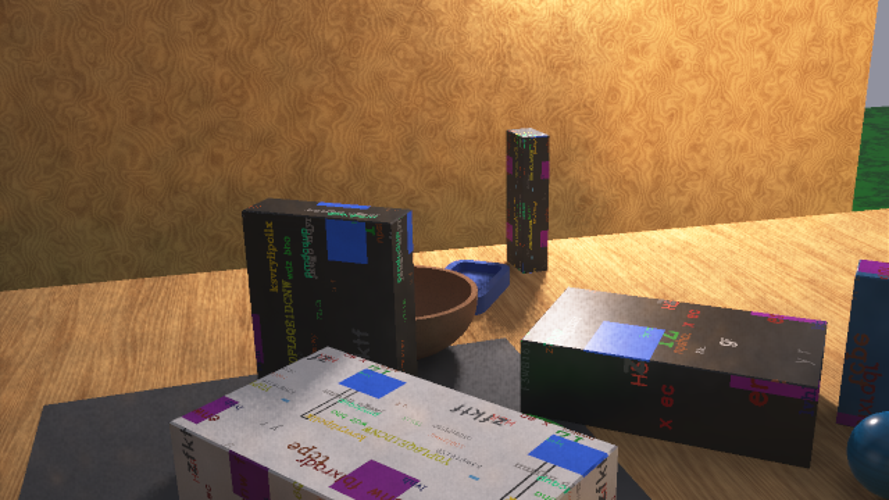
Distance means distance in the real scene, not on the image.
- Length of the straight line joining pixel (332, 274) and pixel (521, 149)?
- 29.1 cm
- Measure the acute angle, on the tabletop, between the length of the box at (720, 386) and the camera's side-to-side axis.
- 24°
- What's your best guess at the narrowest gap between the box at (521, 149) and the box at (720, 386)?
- 15.7 cm
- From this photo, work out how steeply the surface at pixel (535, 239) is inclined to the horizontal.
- 90°
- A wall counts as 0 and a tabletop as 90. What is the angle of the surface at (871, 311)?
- 0°
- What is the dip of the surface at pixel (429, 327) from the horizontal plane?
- 85°
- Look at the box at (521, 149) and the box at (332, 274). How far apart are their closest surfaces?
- 25.9 cm
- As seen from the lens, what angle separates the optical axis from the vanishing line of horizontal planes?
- 18°
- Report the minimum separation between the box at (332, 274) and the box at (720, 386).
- 6.0 cm
